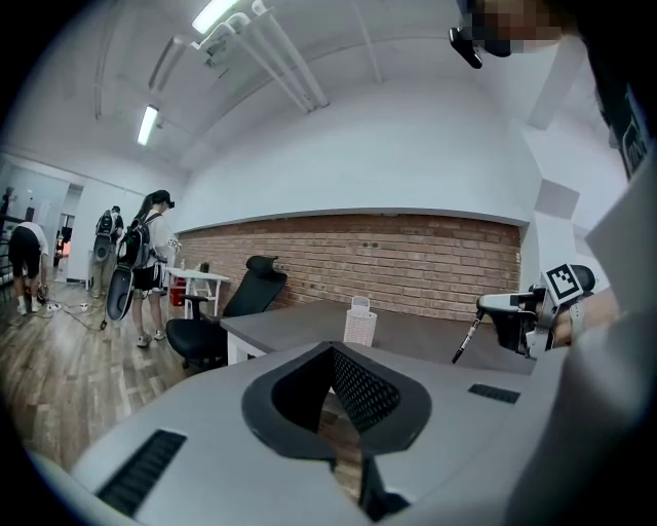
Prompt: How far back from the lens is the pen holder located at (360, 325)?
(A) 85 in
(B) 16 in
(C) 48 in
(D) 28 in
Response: (B)

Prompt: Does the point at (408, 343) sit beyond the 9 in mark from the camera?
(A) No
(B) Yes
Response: (B)

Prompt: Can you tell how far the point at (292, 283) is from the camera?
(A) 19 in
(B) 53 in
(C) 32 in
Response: (B)

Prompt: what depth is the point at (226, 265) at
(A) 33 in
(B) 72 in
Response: (B)

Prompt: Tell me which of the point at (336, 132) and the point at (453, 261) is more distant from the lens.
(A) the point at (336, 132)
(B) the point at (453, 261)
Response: (A)

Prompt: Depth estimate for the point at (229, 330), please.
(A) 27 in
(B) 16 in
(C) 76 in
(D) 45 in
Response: (B)

